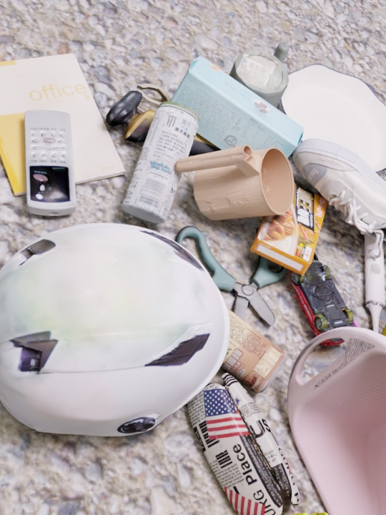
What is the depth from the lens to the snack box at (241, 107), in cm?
87.7
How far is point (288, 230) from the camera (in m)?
0.857
